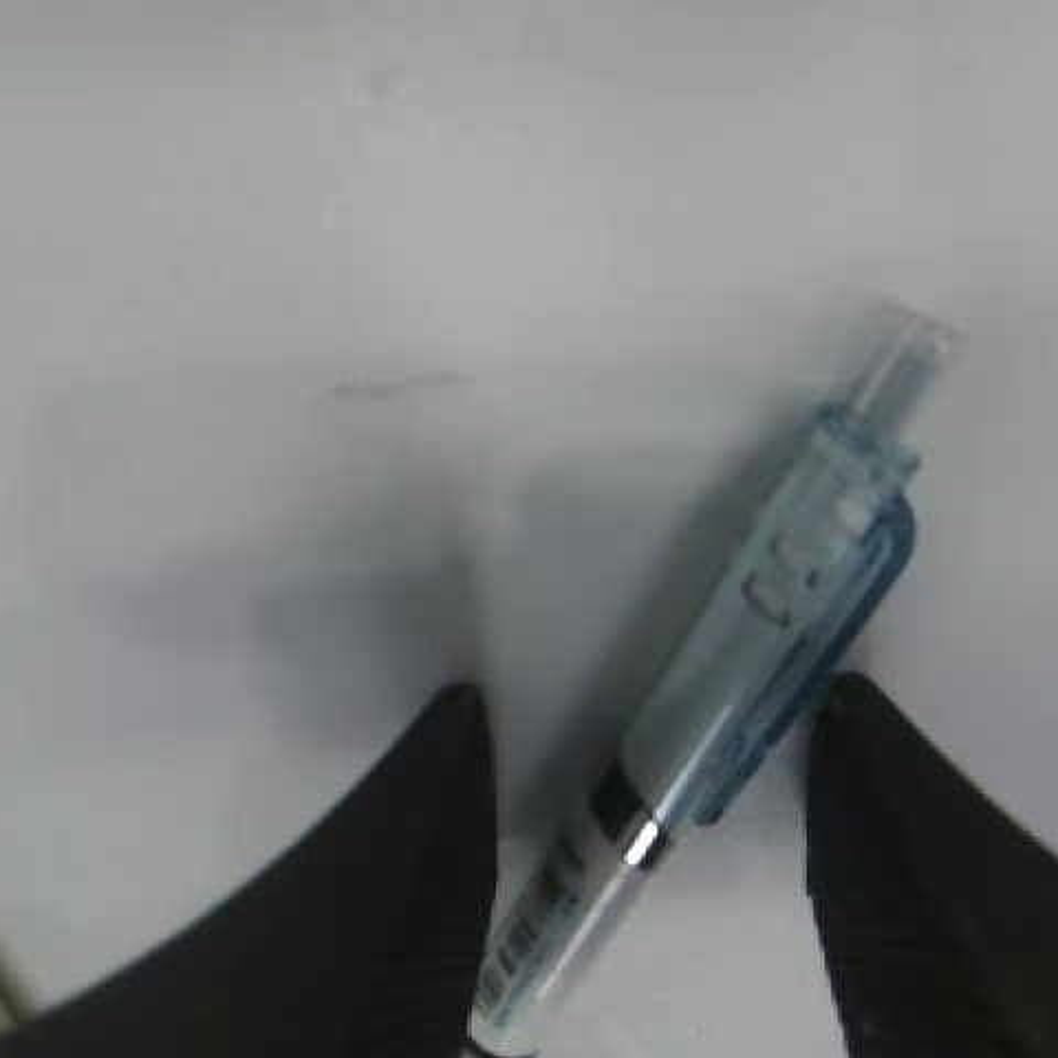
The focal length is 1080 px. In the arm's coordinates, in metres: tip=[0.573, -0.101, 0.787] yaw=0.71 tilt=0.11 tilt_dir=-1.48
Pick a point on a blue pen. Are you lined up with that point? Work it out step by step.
Blue pen: pixel (768, 640)
Going straight down, the gripper lands at: (647, 714)
Offset right in the picture ≈ 0.013 m
Offset up in the picture ≈ 0.017 m
Picture right, in the arm's axes = (cos(yaw), sin(yaw)) = (cos(0.71), sin(0.71)) = (0.758, 0.652)
Picture up, in the arm's axes = (-sin(yaw), cos(yaw)) = (-0.652, 0.758)
Move = offset right × picture right + offset up × picture up = 0.013 × (0.758, 0.652) + 0.017 × (-0.652, 0.758) = (-0.001, 0.021) m
Target = tip + move = (0.573, -0.101) + (-0.001, 0.021) = (0.572, -0.080) m
Distance to move = √((-0.001)² + 0.021²) = 0.021 m
Lined up (within 0.02 m)? 0.021 ≥ 0.02, so no
